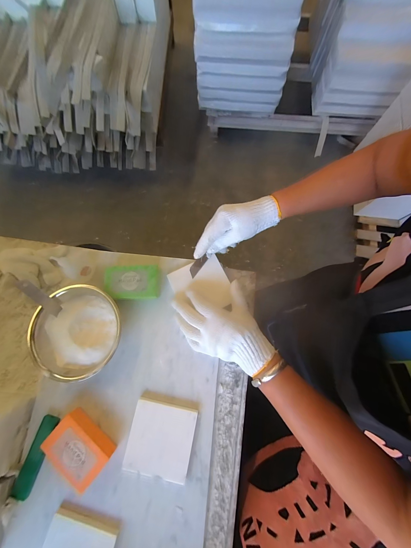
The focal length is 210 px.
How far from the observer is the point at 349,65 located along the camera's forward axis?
1043mm

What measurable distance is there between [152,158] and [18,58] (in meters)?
0.878

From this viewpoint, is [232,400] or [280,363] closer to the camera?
[280,363]

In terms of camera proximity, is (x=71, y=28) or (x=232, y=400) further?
(x=71, y=28)

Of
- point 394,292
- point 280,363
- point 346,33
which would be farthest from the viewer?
point 346,33

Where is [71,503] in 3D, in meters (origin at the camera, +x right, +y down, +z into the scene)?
(-0.208, 0.359, 0.322)

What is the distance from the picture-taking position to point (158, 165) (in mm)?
1299

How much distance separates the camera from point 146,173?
4.184 ft

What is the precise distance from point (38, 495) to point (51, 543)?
0.215ft

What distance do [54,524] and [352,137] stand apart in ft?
6.564

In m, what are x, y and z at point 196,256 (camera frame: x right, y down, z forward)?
(-0.016, -0.031, 0.375)

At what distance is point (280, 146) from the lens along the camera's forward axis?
1495 mm

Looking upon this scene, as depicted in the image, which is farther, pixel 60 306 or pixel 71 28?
pixel 71 28

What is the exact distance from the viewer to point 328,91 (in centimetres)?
109.3

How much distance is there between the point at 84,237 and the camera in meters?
1.240

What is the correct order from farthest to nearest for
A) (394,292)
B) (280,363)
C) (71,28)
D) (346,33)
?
(346,33) → (71,28) → (280,363) → (394,292)

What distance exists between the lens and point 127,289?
1.189 ft

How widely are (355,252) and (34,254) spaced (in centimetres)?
142.2

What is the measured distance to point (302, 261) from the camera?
1224 mm

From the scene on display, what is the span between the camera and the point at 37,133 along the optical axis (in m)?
1.081

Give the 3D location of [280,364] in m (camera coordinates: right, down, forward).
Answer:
(0.109, 0.131, 0.299)

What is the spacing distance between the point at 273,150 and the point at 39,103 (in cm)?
139.8

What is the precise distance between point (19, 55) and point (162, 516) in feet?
6.577
